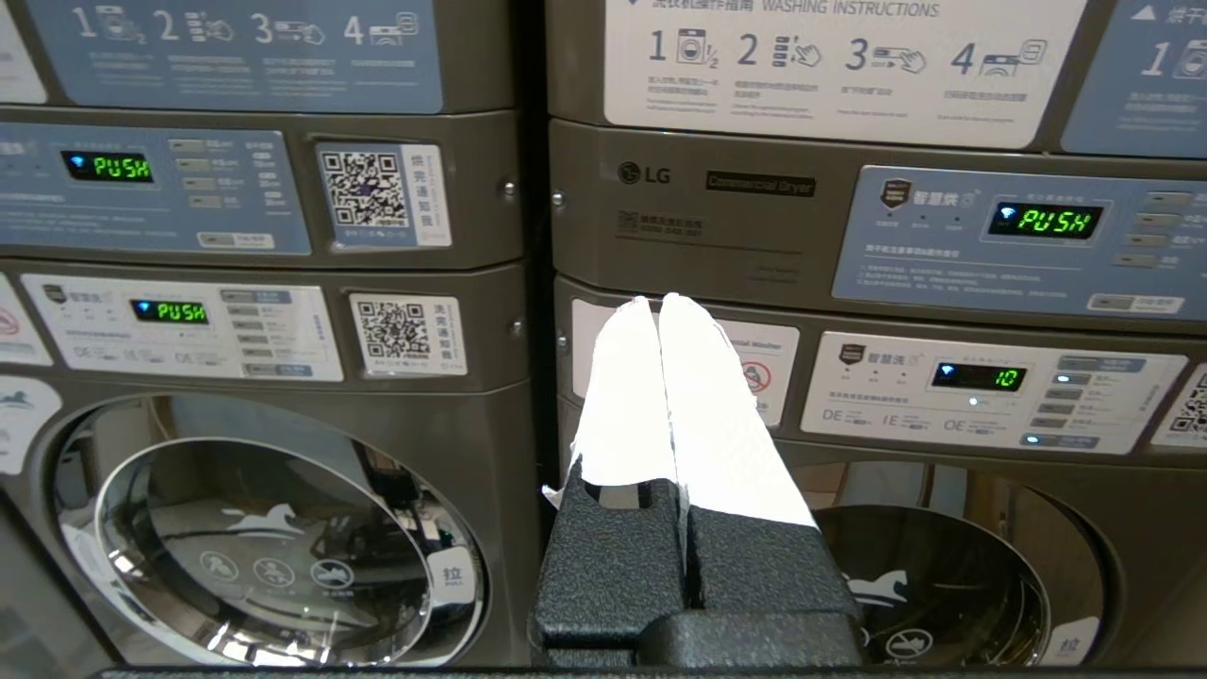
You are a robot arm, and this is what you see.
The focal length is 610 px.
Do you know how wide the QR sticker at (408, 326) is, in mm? Something like 98 mm.
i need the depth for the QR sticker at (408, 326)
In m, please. Depth: 0.57 m.
